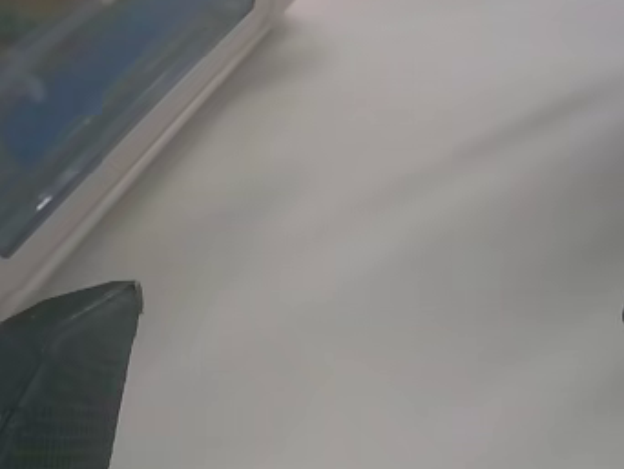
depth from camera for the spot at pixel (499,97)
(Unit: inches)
~15.8 in.
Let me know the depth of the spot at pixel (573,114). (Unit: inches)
~15.6 in.
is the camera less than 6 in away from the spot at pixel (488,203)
Nope.
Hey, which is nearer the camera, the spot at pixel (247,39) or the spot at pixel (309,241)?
The spot at pixel (309,241).
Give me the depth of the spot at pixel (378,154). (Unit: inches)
~14.5 in.
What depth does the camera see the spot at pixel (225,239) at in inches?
~12.8 in.
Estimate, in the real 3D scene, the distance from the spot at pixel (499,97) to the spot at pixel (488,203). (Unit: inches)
~3.2 in.
